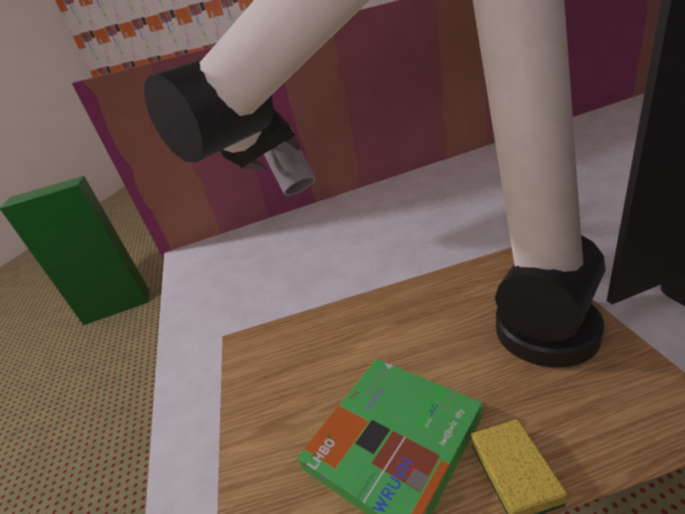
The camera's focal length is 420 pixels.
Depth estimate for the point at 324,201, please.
114.7 cm

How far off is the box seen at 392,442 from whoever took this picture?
48.9 cm

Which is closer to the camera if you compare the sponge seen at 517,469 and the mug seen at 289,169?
the sponge

